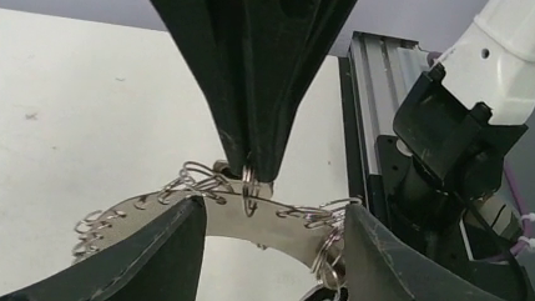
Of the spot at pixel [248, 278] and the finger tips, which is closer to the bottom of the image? the spot at pixel [248, 278]
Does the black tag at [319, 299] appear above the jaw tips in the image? no
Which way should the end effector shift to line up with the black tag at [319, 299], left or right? right
